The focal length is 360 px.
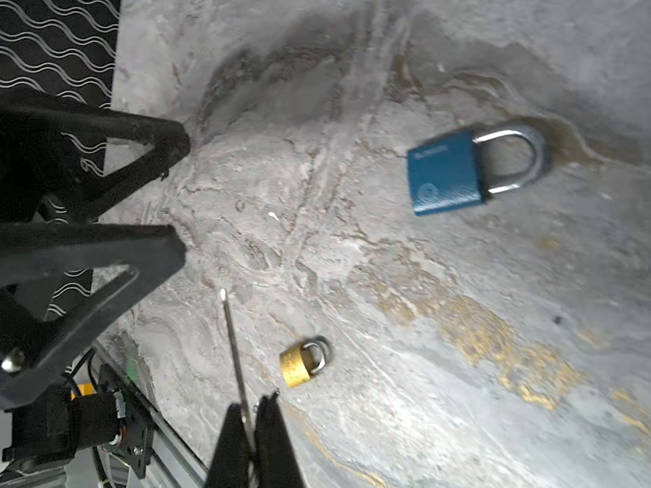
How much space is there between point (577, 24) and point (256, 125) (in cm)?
23.1

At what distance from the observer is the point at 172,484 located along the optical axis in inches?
15.37

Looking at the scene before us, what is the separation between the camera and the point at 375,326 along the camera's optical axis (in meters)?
0.243

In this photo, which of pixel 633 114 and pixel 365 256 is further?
pixel 365 256

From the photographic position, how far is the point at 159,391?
16.71 inches

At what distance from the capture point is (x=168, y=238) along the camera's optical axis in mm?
103

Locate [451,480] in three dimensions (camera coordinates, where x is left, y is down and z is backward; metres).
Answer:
(-0.062, 0.115, -0.212)

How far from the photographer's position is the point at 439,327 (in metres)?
0.218

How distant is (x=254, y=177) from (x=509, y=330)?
0.224 metres

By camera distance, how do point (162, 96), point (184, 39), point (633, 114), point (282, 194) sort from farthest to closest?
point (162, 96), point (184, 39), point (282, 194), point (633, 114)

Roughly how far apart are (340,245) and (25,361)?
0.195 meters

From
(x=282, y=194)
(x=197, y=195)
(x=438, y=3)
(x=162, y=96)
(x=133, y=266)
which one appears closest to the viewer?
(x=133, y=266)

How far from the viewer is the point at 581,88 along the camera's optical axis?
0.183 metres

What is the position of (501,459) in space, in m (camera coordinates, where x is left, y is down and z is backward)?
(-0.080, 0.095, -0.199)

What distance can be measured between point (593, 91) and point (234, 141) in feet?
0.895

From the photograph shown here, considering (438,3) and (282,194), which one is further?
(282,194)

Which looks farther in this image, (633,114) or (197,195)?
(197,195)

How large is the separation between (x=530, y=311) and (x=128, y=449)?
492 mm

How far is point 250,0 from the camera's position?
34.4 cm

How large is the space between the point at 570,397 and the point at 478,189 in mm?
92

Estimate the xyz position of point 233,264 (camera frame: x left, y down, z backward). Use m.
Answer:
(0.093, 0.019, -0.342)

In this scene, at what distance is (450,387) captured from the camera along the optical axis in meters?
0.213

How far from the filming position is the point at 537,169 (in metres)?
0.192
